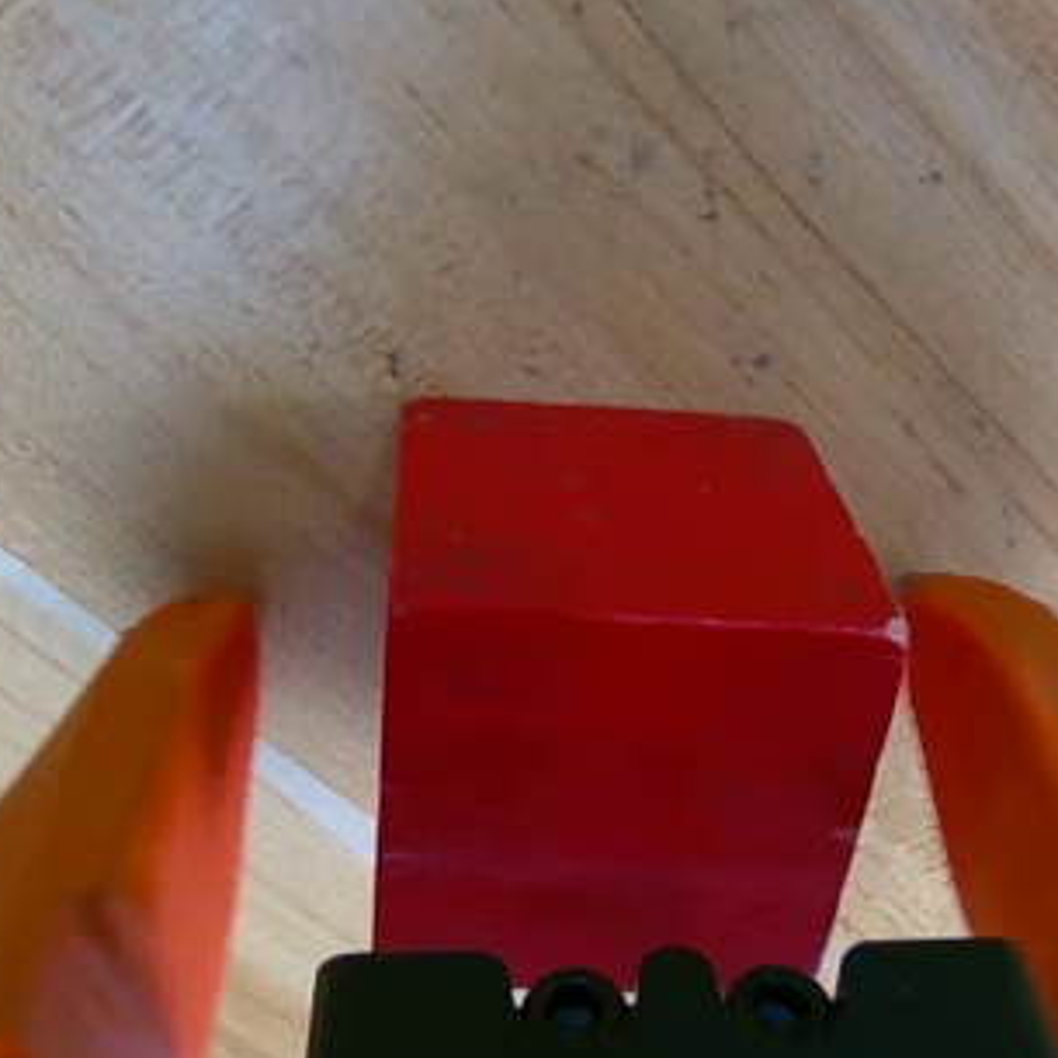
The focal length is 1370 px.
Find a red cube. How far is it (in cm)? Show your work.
Location: (626, 671)
Endpoints: (387, 684), (893, 709)
Span in pixels = sqrt((893 - 387)**2 + (709 - 684)**2) = 507 px
True span ~ 3.9 cm
Depth = focal length * true span / span in pixels = 1370 * 3.9 / 507 = 10.5 cm
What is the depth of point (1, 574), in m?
0.145
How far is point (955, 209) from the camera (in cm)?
12.8
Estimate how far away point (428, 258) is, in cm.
12.9
